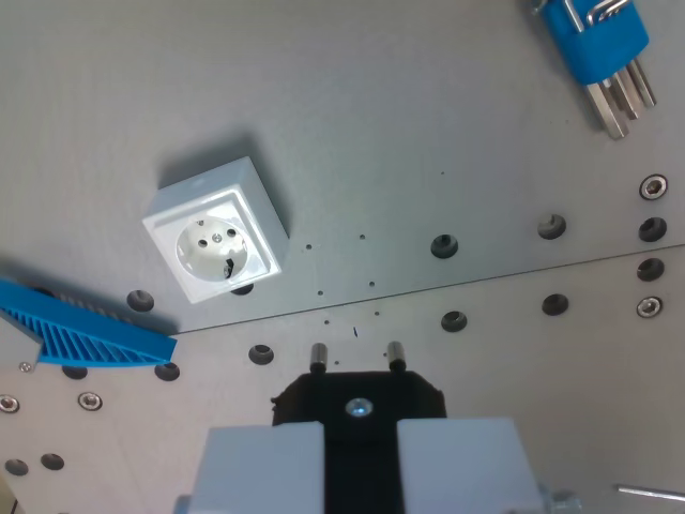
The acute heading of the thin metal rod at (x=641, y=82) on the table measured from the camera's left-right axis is 51 deg.
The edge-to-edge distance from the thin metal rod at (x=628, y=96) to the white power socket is 210 millimeters.
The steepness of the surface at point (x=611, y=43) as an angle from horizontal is 5 deg.
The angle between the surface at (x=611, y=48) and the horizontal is 4 deg.
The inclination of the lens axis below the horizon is 62 deg.
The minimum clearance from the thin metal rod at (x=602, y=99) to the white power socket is 197 millimeters.
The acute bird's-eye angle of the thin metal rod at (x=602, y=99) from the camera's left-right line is 55 deg.
